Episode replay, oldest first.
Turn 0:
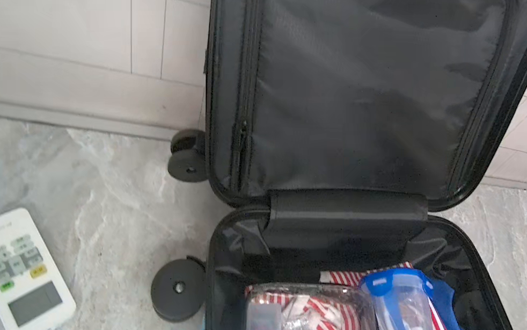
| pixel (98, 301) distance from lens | 436 millimeters |
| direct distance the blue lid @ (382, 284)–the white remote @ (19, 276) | 384 millimeters |
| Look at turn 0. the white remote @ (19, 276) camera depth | 418 millimeters |
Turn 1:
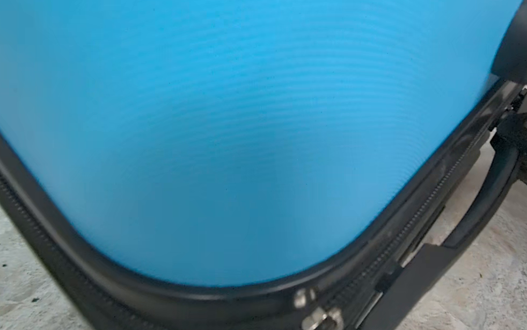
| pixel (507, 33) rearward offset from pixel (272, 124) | 40 millimeters |
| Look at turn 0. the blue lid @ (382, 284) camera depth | 424 millimeters |
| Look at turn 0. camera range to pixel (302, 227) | 450 millimeters |
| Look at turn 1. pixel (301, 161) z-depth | 68 millimeters |
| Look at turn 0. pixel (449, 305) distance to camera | 435 millimeters |
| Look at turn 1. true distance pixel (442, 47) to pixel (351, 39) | 33 millimeters |
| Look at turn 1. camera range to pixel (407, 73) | 72 millimeters |
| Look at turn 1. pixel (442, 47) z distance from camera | 78 millimeters |
